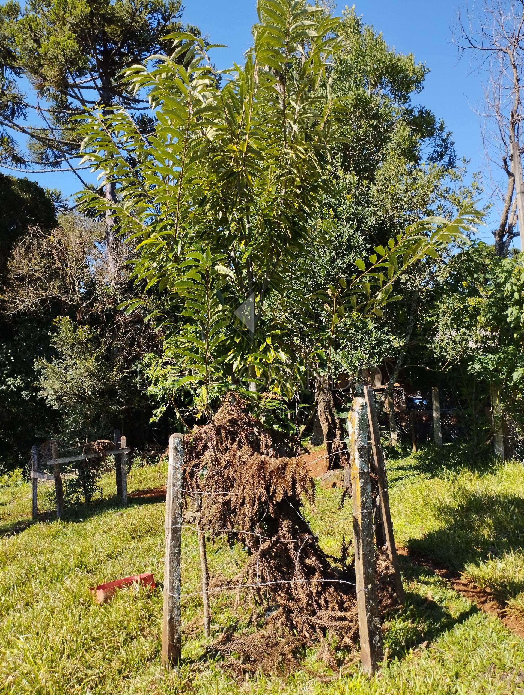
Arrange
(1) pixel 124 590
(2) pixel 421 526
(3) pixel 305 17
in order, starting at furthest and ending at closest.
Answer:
(2) pixel 421 526, (1) pixel 124 590, (3) pixel 305 17

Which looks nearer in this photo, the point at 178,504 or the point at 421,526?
the point at 178,504

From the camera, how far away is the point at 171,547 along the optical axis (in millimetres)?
3057

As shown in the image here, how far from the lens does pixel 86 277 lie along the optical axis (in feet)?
43.4

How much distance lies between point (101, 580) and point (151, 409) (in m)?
10.2

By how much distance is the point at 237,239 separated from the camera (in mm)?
3443

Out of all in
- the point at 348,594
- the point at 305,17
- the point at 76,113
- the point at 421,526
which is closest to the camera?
the point at 305,17

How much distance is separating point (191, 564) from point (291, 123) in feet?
14.1

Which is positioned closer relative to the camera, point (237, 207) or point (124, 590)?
point (237, 207)

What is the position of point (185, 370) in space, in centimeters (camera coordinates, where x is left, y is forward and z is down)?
(67, 413, 20)

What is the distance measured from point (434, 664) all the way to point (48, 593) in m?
3.38

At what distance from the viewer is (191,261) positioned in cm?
272

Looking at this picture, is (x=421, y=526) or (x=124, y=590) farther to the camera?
(x=421, y=526)

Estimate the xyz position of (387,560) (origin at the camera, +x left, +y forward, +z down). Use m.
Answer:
(-0.99, 3.75, 1.68)

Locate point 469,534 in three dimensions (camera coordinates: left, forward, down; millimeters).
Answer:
(-2266, 5203, 2043)

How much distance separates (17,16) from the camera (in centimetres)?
1364

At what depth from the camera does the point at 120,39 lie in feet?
46.6

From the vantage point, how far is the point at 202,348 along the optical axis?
10.2 feet

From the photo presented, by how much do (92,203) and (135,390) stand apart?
11230 mm

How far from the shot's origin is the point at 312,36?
2.57 metres

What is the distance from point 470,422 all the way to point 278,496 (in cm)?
706

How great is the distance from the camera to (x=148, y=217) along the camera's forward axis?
3537 millimetres

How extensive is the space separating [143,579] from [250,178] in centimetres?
363
